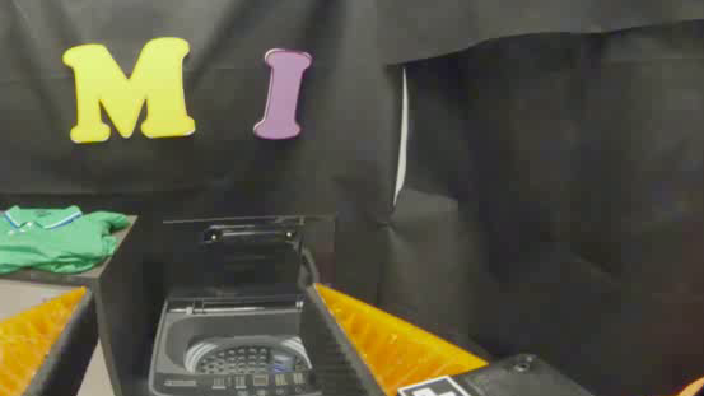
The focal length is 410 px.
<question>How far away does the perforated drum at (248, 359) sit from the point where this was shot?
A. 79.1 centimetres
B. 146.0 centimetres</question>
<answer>A. 79.1 centimetres</answer>
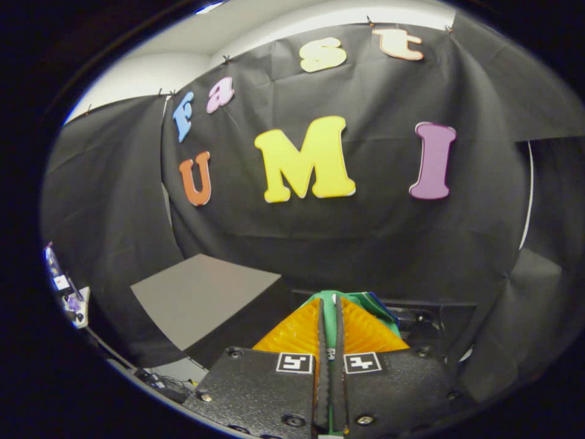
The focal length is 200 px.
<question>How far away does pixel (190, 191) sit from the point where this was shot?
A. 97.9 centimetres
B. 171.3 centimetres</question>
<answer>A. 97.9 centimetres</answer>
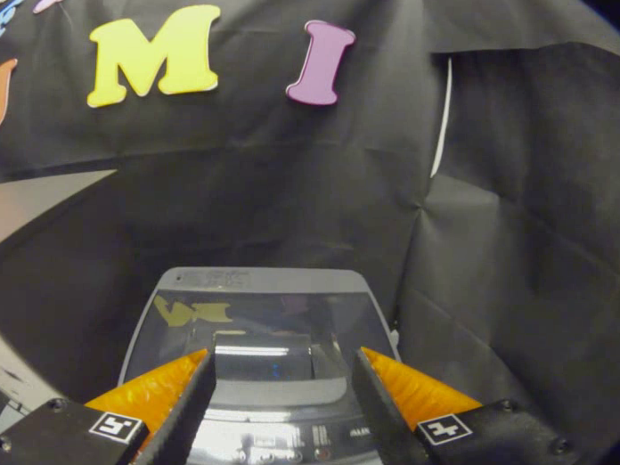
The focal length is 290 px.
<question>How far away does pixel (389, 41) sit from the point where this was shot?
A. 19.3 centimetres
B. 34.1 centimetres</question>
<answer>B. 34.1 centimetres</answer>
